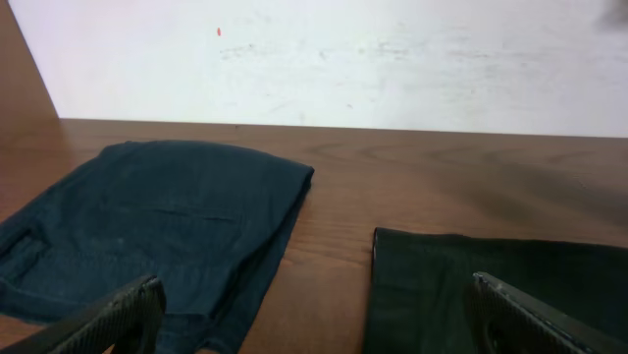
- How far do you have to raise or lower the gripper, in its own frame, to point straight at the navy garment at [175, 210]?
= 9.7 centimetres down
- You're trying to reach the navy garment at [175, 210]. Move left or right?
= left
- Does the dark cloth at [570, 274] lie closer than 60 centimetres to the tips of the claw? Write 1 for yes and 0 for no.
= 1
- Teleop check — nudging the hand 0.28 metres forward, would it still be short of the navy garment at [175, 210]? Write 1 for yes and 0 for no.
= 0
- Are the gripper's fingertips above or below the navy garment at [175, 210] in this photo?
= below
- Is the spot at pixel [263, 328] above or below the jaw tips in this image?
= below
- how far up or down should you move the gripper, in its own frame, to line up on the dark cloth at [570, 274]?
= 14.3 centimetres down
